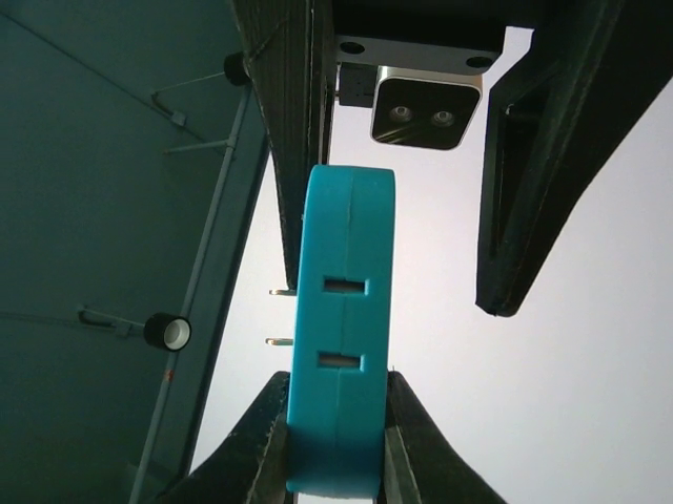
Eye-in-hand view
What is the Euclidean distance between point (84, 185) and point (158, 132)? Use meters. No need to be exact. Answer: Around 0.59 meters.
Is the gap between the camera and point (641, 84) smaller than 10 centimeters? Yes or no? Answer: yes
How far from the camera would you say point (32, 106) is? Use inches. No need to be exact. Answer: About 84 inches.
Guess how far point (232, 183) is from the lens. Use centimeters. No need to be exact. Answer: Estimated at 307 centimeters.
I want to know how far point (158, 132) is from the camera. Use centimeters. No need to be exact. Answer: About 267 centimeters from the camera.
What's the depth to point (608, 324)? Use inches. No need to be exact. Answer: Maybe 19 inches.
